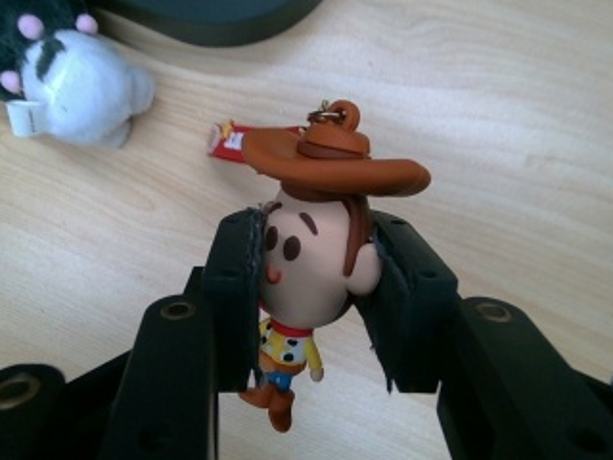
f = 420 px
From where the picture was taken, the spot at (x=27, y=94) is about 18.6 centimetres away.
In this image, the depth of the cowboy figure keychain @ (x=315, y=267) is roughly 9.0 centimetres.
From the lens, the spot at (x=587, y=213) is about 24.4 centimetres away.
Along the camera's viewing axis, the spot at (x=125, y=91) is 19.8 centimetres out.
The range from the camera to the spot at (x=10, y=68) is 18.9 centimetres.
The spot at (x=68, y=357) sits 23.6 centimetres from the camera.
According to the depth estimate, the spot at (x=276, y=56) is 23.8 centimetres from the camera.
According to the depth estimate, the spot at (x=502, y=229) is 24.2 centimetres from the camera.
